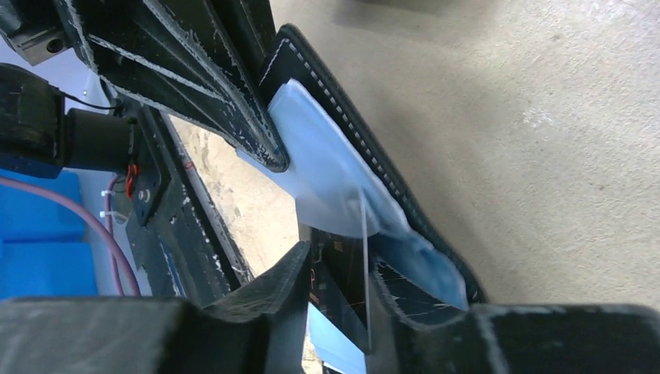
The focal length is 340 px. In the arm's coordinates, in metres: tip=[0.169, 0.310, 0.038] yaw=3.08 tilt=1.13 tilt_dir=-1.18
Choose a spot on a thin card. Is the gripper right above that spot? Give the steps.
Thin card: at (365, 258)
Where the gripper would land: (332, 251)
Offset right in the image: about 0.031 m
Offset up in the image: about -0.001 m
Image right, in the arm's axes = (cos(yaw), sin(yaw)) = (cos(3.08), sin(3.08)) = (-0.998, 0.062)
Image up, in the arm's axes = (-sin(yaw), cos(yaw)) = (-0.062, -0.998)
Move = offset right * image right + offset up * image up = 0.031 * (-0.998, 0.062) + (-0.001) * (-0.062, -0.998) = (-0.031, 0.003) m
New position = tip + move = (0.169, 0.310) + (-0.031, 0.003) = (0.138, 0.313) m
Distance to move = sqrt((-0.031)^2 + 0.003^2) = 0.031 m
Lined up (within 0.02 m)? 0.031 >= 0.02, so no
